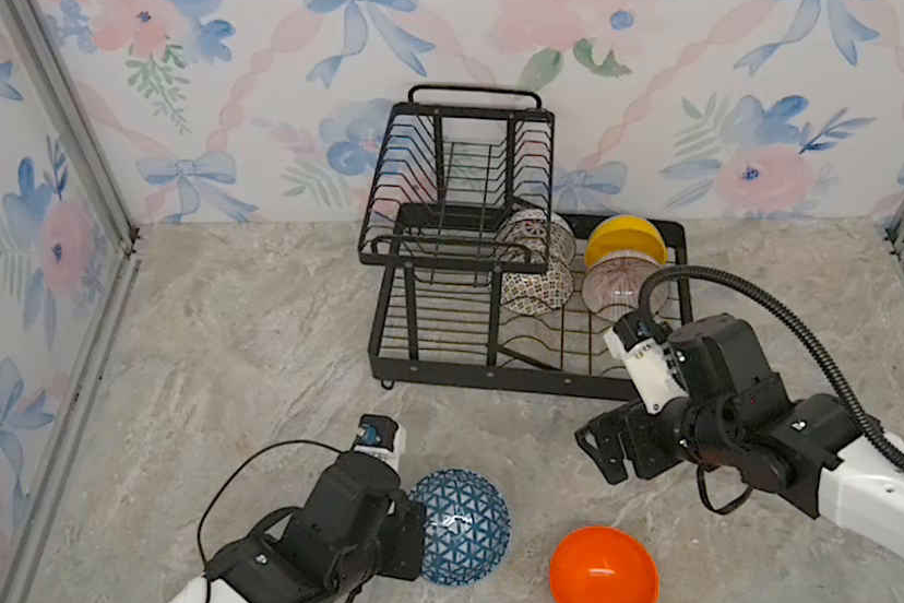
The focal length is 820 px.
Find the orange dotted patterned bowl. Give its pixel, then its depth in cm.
(549, 290), 112.2 cm
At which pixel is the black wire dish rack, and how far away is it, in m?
(480, 285), 0.903 m
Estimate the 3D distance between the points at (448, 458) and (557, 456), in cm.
13.3
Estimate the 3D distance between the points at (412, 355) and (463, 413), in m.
0.103
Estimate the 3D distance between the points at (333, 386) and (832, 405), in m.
0.632
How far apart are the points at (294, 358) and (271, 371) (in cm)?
3.4
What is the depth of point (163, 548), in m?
0.918
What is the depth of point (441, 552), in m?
0.851
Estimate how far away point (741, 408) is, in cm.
63.2
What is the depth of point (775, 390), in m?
0.646
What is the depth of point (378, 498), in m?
0.643
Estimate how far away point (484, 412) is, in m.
1.033
